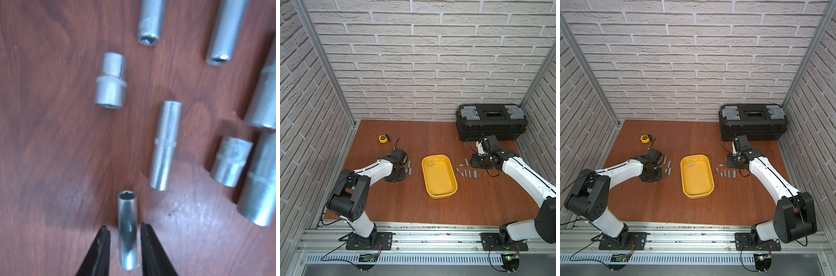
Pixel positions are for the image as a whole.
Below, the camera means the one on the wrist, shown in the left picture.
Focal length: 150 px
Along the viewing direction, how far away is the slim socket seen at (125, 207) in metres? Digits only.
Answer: 0.090
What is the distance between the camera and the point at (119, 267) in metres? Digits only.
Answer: 0.109
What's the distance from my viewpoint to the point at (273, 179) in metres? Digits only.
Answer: 0.088
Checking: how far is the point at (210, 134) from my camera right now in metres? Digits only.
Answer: 0.095
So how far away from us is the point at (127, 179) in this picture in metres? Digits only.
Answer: 0.097
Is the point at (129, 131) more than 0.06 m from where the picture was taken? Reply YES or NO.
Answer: YES.
